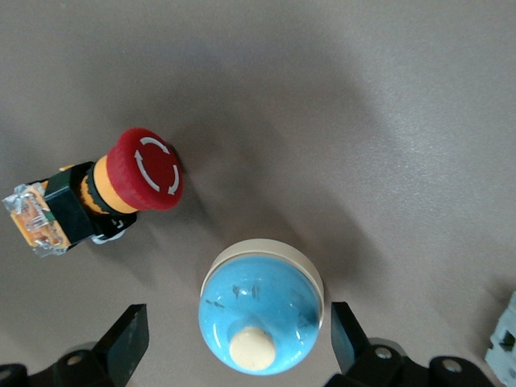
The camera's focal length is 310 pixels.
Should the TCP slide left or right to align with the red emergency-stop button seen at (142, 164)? Going by the photo, left.
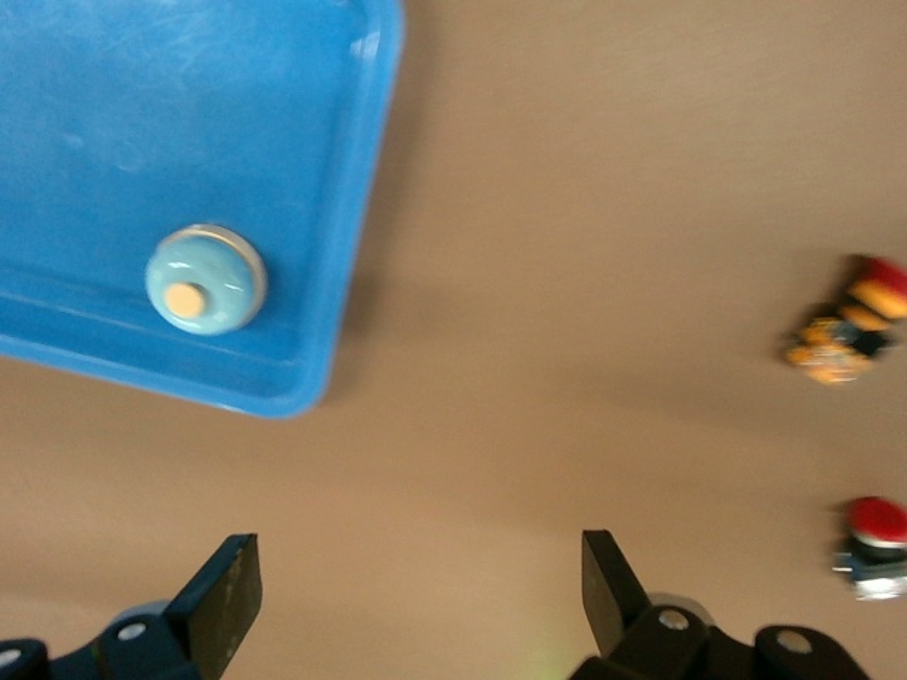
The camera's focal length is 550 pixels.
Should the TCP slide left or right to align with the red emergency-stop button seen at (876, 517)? Going by the photo, right.
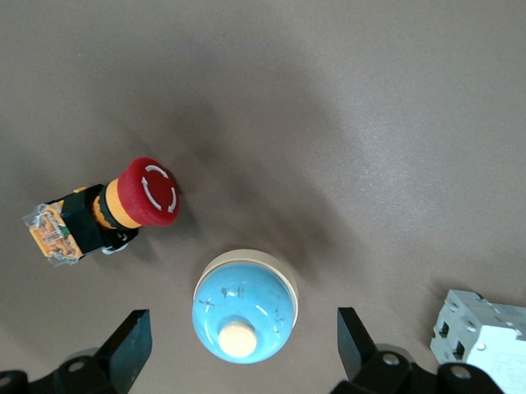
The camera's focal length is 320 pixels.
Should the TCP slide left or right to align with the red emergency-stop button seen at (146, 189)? Going by the photo, left.
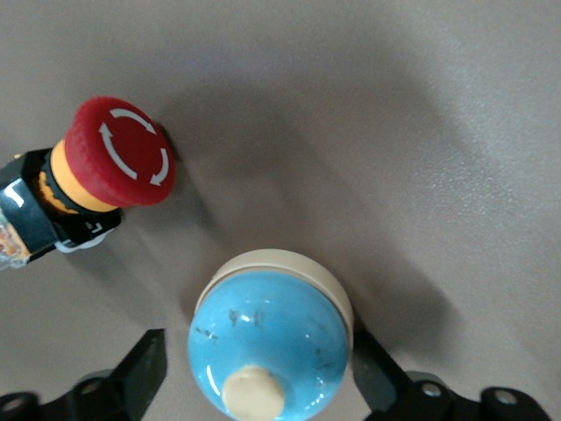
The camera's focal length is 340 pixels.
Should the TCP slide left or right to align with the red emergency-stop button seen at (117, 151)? Going by the photo, left.
